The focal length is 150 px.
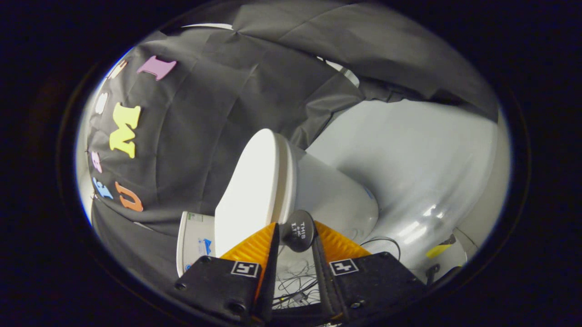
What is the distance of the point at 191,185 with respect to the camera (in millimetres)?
871

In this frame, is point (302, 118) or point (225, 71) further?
point (302, 118)

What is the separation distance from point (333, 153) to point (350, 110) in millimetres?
326

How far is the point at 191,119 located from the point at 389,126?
102.2cm

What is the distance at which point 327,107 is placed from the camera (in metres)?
0.834

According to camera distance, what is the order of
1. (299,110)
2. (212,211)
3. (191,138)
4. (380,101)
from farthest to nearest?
(212,211) → (299,110) → (191,138) → (380,101)

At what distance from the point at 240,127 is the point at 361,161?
2.414 feet

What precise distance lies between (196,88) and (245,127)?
0.457 m

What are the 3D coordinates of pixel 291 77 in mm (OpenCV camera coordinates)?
(-23, -584, 702)

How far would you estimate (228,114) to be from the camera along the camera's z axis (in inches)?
30.45

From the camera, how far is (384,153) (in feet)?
1.504

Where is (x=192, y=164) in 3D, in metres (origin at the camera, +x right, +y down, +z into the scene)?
(-0.689, -0.009, 0.807)

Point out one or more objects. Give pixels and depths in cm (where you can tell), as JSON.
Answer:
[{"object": "bowl", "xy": [336, 200]}, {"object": "round black knob", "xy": [298, 229]}, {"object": "black cloth wall", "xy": [204, 127], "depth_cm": 73.8}]

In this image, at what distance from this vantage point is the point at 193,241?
34.1cm

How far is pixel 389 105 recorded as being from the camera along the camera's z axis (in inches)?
19.39

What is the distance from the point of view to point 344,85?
71.2cm

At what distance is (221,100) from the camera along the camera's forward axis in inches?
27.62

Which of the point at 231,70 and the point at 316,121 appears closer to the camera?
the point at 231,70
